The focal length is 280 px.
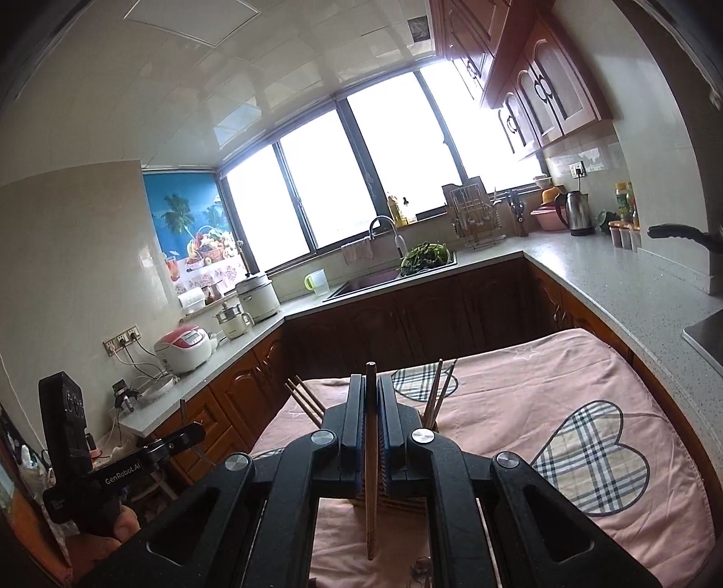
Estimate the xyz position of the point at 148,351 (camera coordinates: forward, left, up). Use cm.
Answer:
(124.6, 127.7, -24.1)

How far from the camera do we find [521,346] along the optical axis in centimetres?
58.1

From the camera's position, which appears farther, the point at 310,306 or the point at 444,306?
the point at 310,306

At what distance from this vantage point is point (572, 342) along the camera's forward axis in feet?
1.613

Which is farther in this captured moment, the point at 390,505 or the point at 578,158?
the point at 578,158

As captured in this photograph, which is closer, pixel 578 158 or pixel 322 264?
pixel 578 158

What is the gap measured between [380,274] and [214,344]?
45.33 inches

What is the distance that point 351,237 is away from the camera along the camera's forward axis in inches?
84.92

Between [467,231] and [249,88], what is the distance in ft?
5.516

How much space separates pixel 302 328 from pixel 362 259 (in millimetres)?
676

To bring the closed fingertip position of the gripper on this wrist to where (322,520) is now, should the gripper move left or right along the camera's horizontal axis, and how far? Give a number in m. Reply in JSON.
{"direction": "left", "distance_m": 0.069}

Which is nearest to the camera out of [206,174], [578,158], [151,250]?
[578,158]

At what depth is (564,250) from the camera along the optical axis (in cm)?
94.9

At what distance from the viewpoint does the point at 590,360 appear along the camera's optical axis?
41.2 centimetres

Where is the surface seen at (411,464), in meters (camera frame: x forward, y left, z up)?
(0.070, -0.013, -0.044)

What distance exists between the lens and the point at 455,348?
1.469 metres

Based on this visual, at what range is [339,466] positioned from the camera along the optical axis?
7.1 cm

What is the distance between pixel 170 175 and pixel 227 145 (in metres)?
0.568

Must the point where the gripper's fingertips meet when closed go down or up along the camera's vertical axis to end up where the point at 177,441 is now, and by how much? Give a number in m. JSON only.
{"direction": "down", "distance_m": 0.075}

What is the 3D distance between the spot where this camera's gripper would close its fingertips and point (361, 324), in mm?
1435

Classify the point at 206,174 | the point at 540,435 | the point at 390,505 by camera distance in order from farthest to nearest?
the point at 206,174 > the point at 540,435 > the point at 390,505

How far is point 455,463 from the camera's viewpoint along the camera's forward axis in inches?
2.48

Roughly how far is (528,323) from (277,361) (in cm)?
141.1

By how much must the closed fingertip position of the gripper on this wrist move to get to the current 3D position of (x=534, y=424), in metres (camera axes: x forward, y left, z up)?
(0.235, -0.270, -0.149)

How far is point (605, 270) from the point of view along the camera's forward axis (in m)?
0.618

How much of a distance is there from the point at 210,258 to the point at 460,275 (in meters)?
1.929

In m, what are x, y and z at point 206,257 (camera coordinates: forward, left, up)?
(1.995, 1.328, 0.439)
